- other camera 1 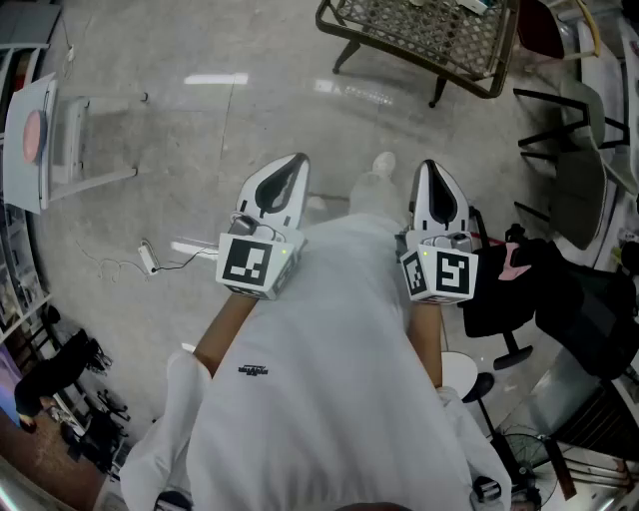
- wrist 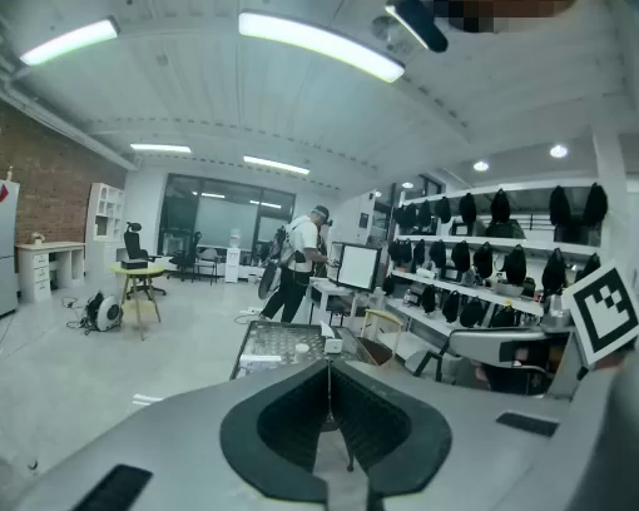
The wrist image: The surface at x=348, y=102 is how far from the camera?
approximately 1.88 metres
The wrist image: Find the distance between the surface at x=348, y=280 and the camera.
approximately 1.86 metres
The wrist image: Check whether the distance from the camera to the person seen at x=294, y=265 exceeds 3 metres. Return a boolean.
false
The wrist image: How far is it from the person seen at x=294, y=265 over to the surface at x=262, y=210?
approximately 3.44 metres
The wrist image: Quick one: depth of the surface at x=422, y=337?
approximately 2.22 metres
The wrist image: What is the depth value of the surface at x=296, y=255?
approximately 1.98 metres
